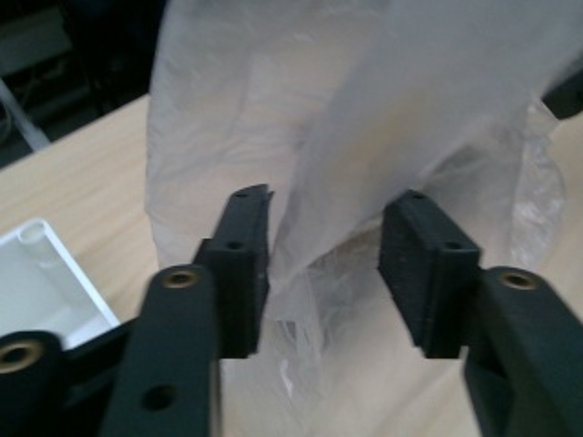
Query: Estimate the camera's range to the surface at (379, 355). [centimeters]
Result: 26.3 centimeters
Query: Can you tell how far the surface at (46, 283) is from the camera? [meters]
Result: 0.284 meters
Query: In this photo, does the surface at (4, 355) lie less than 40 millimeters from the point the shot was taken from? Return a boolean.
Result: False
